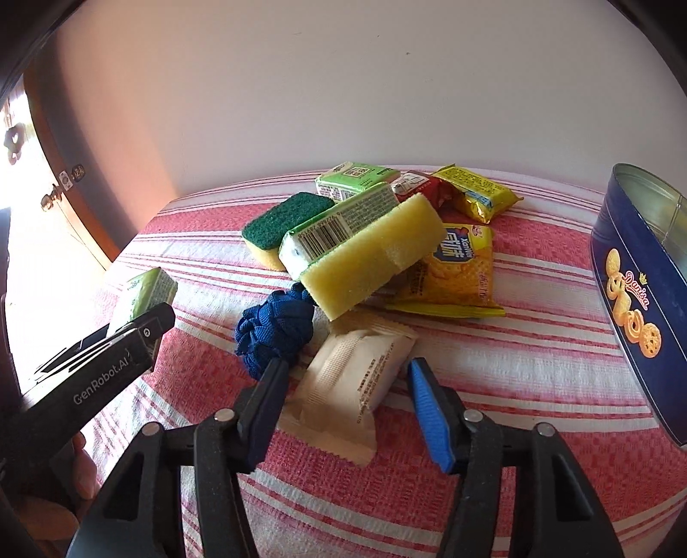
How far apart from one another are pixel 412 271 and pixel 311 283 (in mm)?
61

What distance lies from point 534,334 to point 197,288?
0.255 meters

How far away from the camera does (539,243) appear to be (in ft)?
0.530

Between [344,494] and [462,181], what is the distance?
23.9 cm

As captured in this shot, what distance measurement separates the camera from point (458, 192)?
0.601 feet

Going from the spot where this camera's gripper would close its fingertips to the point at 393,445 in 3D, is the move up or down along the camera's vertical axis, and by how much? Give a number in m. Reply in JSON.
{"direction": "down", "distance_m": 0.031}

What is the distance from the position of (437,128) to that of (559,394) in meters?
0.278

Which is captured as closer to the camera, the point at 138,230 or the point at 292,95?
the point at 292,95

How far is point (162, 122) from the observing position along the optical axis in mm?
305

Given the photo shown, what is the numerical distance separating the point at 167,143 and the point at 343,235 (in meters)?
0.452

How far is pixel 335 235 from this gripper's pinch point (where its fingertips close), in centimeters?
6.9

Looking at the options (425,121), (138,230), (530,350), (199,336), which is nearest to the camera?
(530,350)

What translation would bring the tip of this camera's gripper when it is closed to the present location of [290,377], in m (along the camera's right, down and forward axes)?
(-0.030, 0.007, 0.005)

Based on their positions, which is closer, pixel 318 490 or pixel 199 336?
pixel 318 490

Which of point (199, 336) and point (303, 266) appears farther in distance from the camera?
point (199, 336)

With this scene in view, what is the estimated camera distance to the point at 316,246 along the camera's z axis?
0.134 metres

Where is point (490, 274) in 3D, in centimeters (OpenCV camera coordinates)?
(8.0, -1.2, 12.9)

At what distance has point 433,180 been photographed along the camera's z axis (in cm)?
17.8

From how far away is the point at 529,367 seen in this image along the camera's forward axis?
0.110 metres

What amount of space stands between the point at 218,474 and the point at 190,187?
517mm

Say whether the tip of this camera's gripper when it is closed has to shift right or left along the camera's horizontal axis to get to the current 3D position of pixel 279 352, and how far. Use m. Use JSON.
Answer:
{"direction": "left", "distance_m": 0.033}

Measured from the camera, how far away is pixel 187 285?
0.215 meters

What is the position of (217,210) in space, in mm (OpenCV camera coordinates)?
(-170, -115, 310)

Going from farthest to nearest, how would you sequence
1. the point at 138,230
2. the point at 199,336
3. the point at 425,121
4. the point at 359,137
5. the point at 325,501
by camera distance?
the point at 138,230, the point at 359,137, the point at 425,121, the point at 199,336, the point at 325,501

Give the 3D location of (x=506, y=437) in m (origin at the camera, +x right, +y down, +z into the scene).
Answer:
(0.052, 0.046, 0.065)

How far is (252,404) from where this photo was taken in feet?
0.264

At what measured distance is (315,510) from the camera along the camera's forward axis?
0.292 ft
